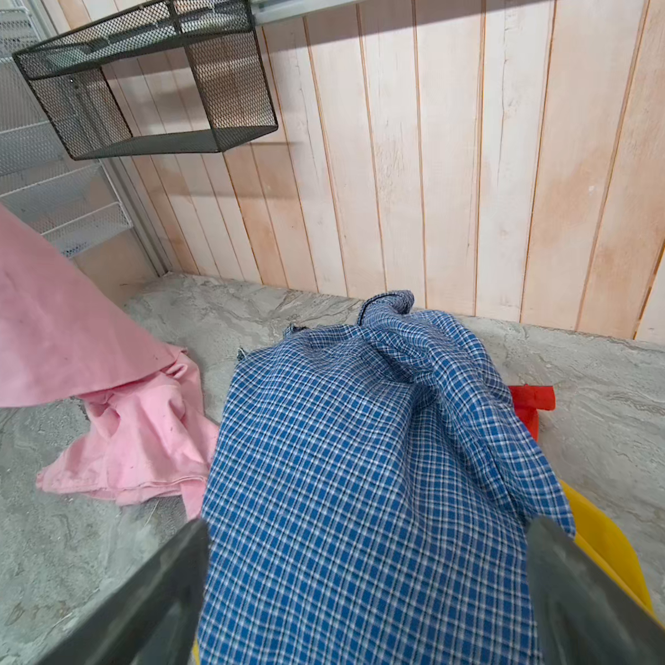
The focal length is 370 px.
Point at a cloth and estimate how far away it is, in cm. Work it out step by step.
Position in the image: (382, 481)
Edges: (210, 477), (554, 477)
Size in pixels = 554 - 210 = 344 px
True size ≈ 18.2 cm
Distance from the camera = focal length * true size / size in pixels = 370 * 18.2 / 344 = 19.6 cm
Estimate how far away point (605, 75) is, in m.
0.35
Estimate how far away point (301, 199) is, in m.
0.59
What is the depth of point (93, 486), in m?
0.41
